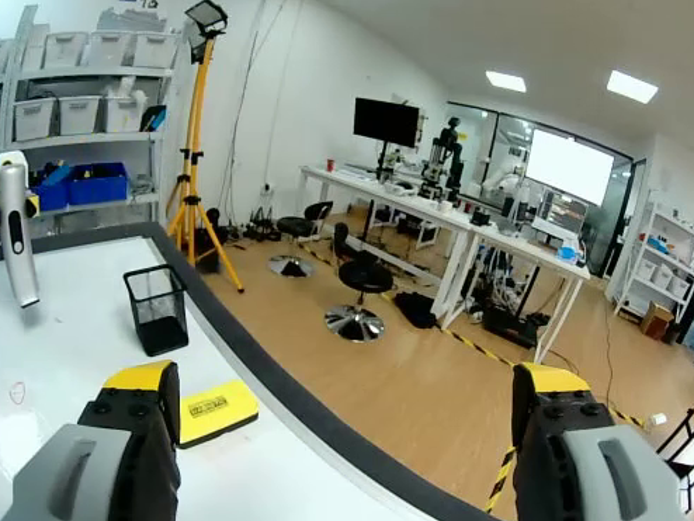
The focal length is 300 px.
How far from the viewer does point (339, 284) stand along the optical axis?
2.284 m

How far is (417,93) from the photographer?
4.297 meters

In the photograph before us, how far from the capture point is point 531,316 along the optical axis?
2224 millimetres

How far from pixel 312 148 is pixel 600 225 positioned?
16.878 ft

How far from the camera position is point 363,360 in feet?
5.107

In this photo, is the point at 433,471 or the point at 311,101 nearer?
the point at 433,471

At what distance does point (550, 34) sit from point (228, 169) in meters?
3.525

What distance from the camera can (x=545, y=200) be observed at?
5.432 ft

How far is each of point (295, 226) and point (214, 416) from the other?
1.873 m

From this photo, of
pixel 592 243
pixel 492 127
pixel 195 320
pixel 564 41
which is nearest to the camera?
pixel 195 320

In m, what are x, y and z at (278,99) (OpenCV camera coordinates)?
(-0.693, -1.621, 2.617)

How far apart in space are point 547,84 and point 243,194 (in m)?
4.340

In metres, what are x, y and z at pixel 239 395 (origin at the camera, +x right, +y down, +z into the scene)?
(-0.121, 0.155, 0.297)

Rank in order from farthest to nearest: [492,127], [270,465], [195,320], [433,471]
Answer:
[492,127] > [433,471] > [195,320] > [270,465]

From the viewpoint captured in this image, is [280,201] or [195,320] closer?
[195,320]

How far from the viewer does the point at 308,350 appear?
1.551 meters

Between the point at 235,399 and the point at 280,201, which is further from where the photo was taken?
the point at 280,201

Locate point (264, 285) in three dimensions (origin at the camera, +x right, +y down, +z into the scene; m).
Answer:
(-0.582, 0.184, 2.048)

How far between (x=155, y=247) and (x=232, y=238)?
6.819 feet

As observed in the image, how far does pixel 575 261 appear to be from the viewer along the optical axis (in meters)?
1.366

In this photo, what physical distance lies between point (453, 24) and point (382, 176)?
6.751 feet

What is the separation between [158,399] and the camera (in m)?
0.065

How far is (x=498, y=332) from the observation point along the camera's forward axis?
1973mm
